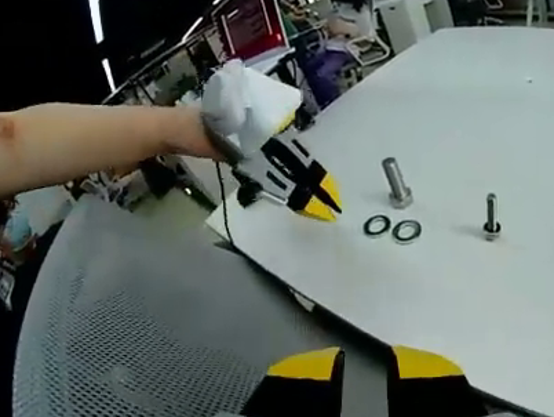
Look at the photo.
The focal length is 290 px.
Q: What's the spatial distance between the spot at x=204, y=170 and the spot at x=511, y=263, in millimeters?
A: 2447mm
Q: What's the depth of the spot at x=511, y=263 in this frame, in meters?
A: 0.216m
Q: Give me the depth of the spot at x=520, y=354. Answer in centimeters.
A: 15.7cm
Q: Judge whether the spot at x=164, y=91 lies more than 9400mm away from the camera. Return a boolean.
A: False
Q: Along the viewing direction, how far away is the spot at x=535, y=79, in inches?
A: 15.5in
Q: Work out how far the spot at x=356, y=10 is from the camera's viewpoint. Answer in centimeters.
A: 199.8cm
